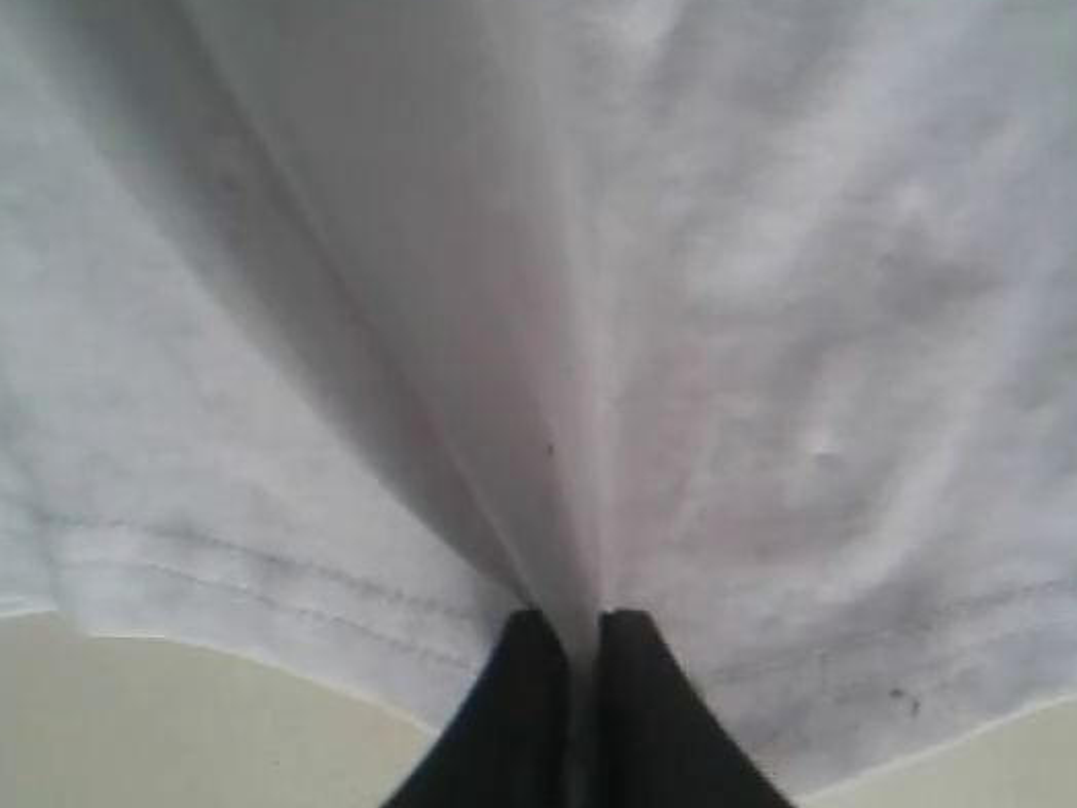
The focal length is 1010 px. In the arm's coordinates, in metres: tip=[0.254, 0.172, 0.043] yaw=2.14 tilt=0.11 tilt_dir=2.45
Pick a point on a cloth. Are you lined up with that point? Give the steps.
Cloth: at (765, 301)
Spot straight below the gripper: (549, 521)
Offset right in the image: about 0.032 m
Offset up in the image: about 0.038 m
Image right, in the arm's axes = (cos(yaw), sin(yaw)) = (cos(2.14), sin(2.14)) = (-0.539, 0.842)
Image up, in the arm's axes = (-sin(yaw), cos(yaw)) = (-0.842, -0.539)
Move = offset right * image right + offset up * image up = 0.032 * (-0.539, 0.842) + 0.038 * (-0.842, -0.539) = (-0.049, 0.006) m
Goal = tip + move = (0.254, 0.172) + (-0.049, 0.006) = (0.205, 0.178) m
Length of the move = sqrt((-0.049)^2 + 0.006^2) = 0.049 m
Lined up (within 0.02 m)? 0.049 >= 0.02, so no
